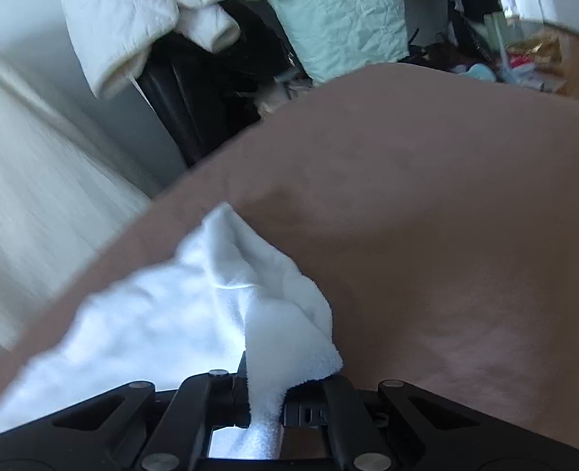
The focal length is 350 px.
Q1. Tell me which of the surface at (168, 96) and the surface at (104, 46) sits nearer to the lens.
A1. The surface at (104, 46)

Q2. Who's farther from the camera here, the surface at (300, 131) or the surface at (80, 144)?
A2. The surface at (80, 144)

Q3. is the surface at (398, 220) further away than 10 cm from cam
True or false?
A3. True

Q4. Depth difference? the surface at (41, 58) vs. the surface at (257, 214). (Unit: centimetres)
A4. About 38.1 cm

Q5. distance the surface at (300, 131) and the surface at (104, 46)
(Unit: centimetres)
A5. About 49.5 cm

